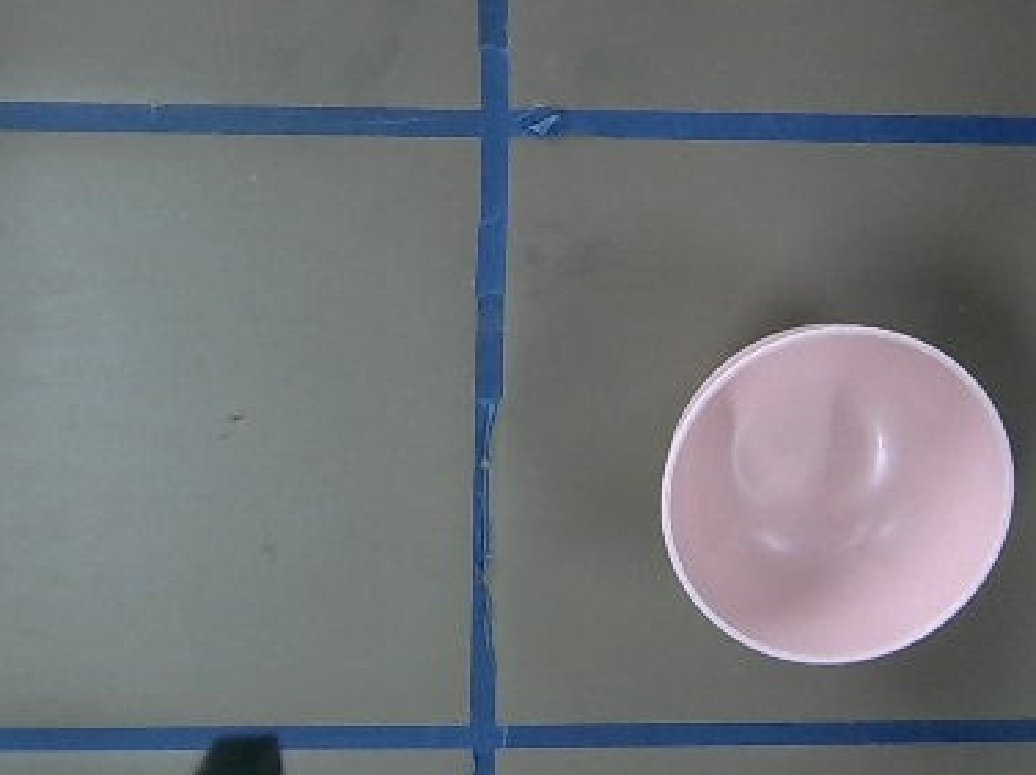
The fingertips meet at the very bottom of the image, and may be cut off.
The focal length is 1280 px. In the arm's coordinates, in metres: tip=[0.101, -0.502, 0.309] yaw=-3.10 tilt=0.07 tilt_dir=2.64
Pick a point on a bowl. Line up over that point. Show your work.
Bowl: pixel (842, 471)
Spot straight below the gripper: (558, 341)
Error right in the picture ≈ 0.105 m
Error up in the picture ≈ -0.052 m
Picture right, in the arm's axes = (cos(yaw), sin(yaw)) = (cos(-3.10), sin(-3.10)) = (-0.999, -0.042)
Picture up, in the arm's axes = (-sin(yaw), cos(yaw)) = (0.042, -0.999)
Move = error right × picture right + error up × picture up = 0.105 × (-0.999, -0.042) + (-0.052) × (0.042, -0.999) = (-0.107, 0.048) m
Target = tip + move = (0.101, -0.502) + (-0.107, 0.048) = (-0.006, -0.454) m
Distance to move = √((-0.107)² + 0.048²) = 0.117 m
Lined up before the move (within 0.02 m)? 0.117 ≥ 0.02, so no
